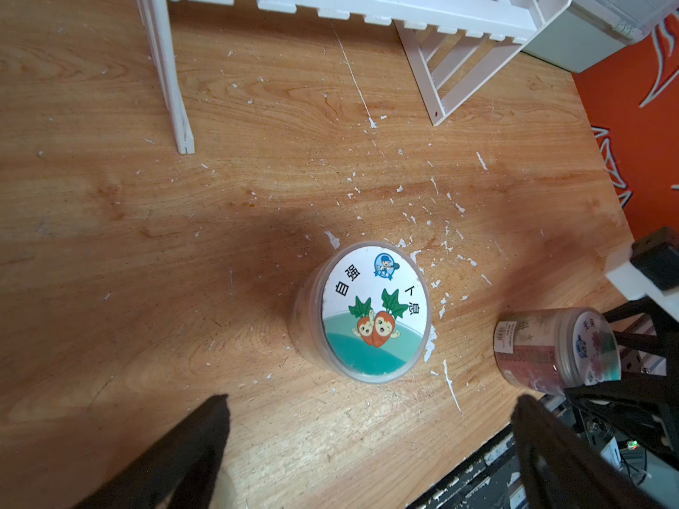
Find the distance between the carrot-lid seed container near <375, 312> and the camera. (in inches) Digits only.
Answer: 7.0
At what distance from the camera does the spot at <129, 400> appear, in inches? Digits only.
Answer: 7.8
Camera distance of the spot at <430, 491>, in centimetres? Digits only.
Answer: 25.7
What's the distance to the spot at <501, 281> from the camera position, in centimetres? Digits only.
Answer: 34.4
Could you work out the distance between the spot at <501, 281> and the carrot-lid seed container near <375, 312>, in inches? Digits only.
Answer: 9.7
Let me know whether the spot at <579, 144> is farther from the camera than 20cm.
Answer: Yes
